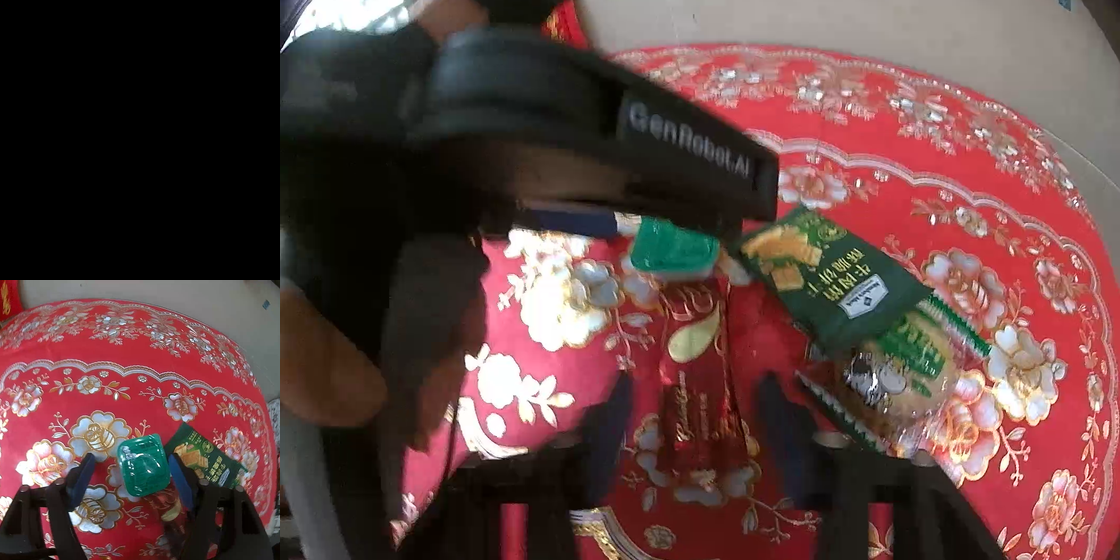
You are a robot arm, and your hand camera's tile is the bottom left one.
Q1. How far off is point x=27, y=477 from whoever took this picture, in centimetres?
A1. 9.1 centimetres or so.

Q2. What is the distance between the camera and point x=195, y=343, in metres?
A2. Maybe 0.248 metres.

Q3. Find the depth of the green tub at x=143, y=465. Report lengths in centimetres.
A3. Roughly 11.3 centimetres.

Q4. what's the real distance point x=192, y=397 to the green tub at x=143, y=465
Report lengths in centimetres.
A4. I get 12.2 centimetres.

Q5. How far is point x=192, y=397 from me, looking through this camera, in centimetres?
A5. Somewhere near 17.9 centimetres.

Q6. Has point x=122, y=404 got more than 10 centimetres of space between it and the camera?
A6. yes

